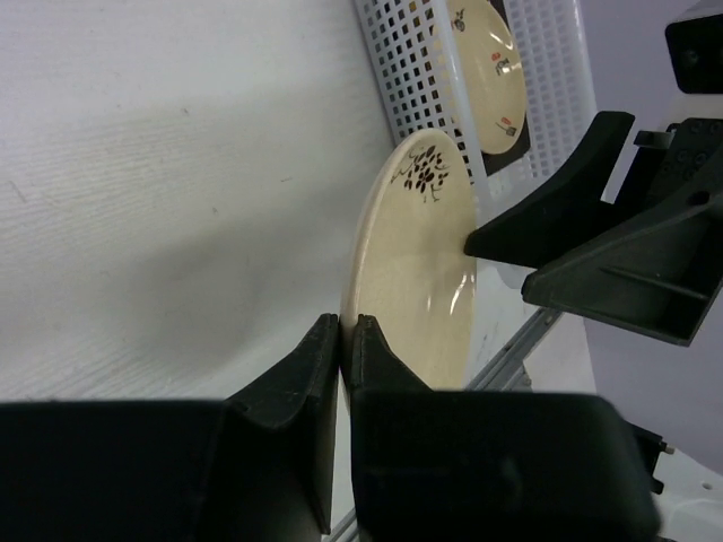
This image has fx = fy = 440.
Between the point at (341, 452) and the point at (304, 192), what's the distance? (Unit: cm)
around 21.0 cm
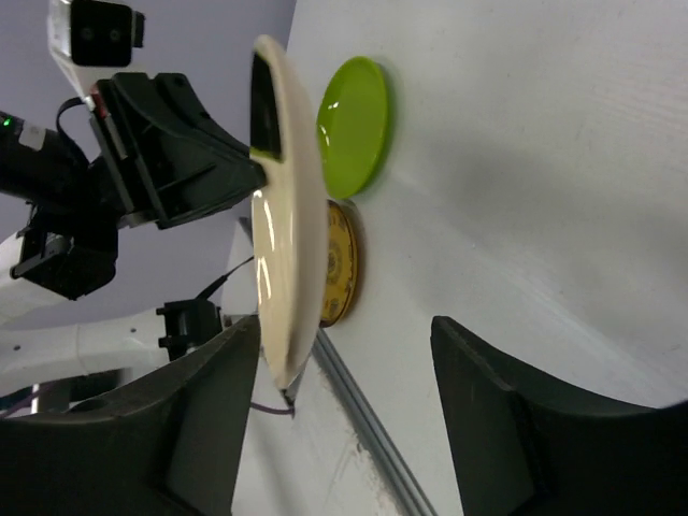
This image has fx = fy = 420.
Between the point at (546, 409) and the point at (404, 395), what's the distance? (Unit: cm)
around 33.4 cm
